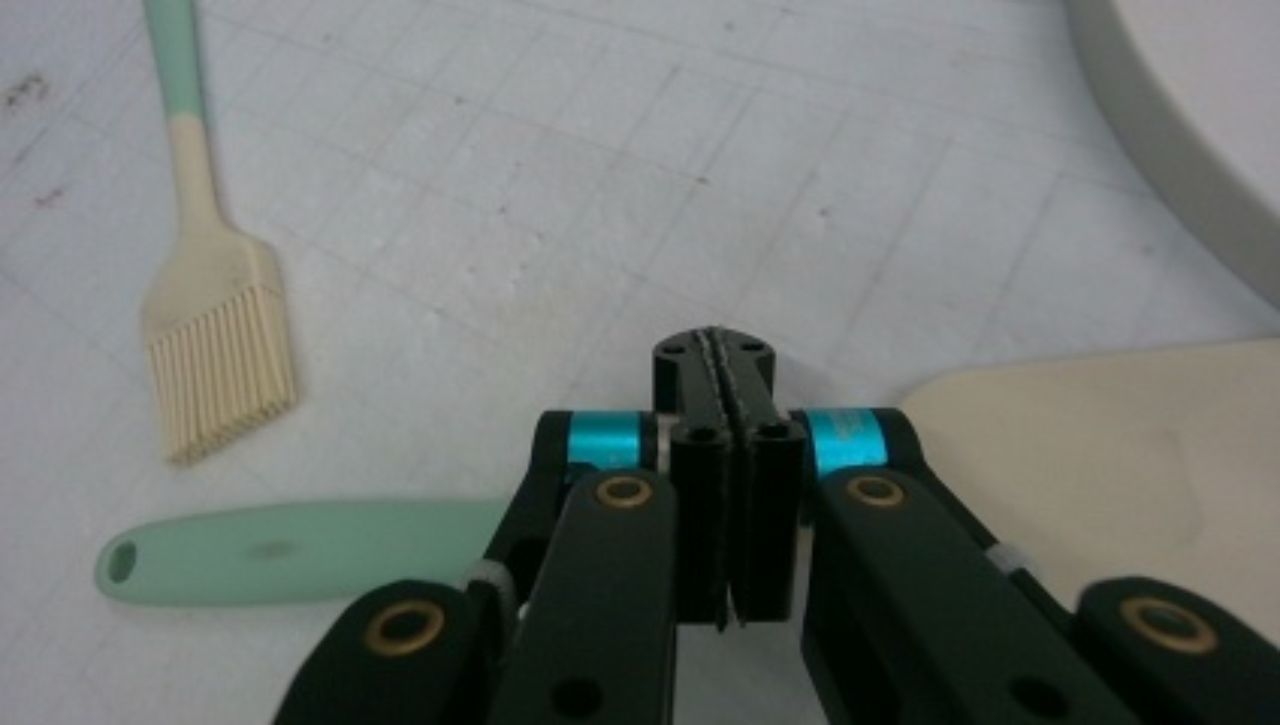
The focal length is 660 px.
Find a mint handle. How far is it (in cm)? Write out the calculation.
Position in the image: (303, 551)
Edges: (296, 501), (305, 598)
Size in pixels = √((305 - 296)² + (598 - 501)²) = 97 px
Real size ≈ 1.8 cm
Distance from the camera = focal length · real size / size in pixels = 660 · 1.8 / 97 = 12.2 cm
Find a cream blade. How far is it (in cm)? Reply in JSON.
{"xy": [1088, 454], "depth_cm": 9.5}
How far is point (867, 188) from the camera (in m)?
0.12
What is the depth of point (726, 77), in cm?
13.8
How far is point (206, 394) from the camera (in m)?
0.14
